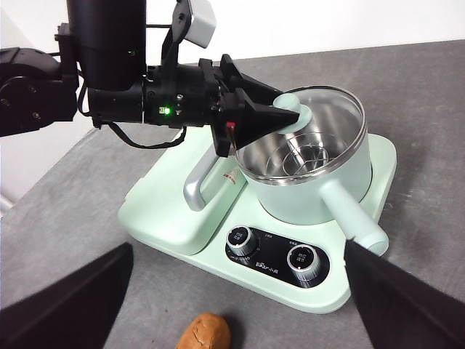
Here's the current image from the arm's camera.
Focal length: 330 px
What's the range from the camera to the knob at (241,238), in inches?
15.8 in

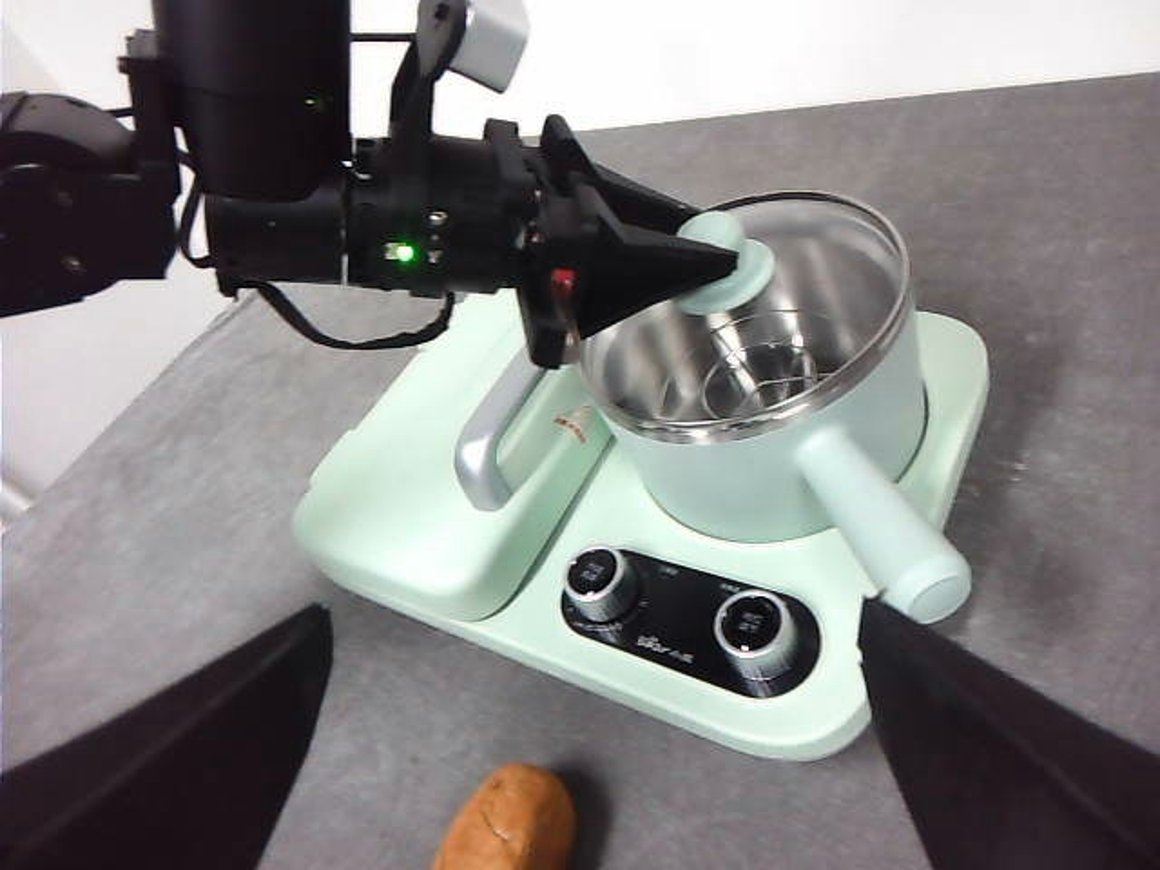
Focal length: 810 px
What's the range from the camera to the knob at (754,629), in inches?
13.8 in

